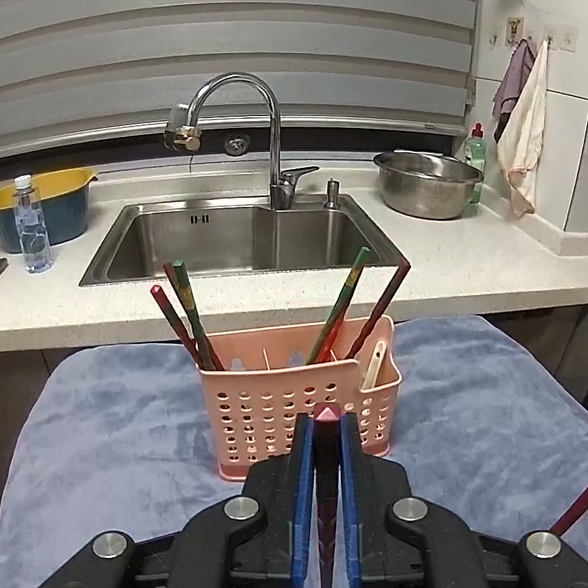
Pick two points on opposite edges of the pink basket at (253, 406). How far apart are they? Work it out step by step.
Real size ~ 18.1 cm
Opposite edges: (207, 410), (400, 382)
Size in pixels = sqrt((400 - 207)**2 + (410 - 382)**2) = 195 px
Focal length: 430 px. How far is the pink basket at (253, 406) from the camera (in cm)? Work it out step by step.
Depth = focal length * real size / size in pixels = 430 * 18.1 / 195 = 39.9 cm
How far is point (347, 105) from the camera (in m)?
1.061
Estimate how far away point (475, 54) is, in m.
1.038
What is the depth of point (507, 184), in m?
1.011
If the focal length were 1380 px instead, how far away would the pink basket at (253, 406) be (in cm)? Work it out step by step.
Depth = focal length * real size / size in pixels = 1380 * 18.1 / 195 = 128.1 cm
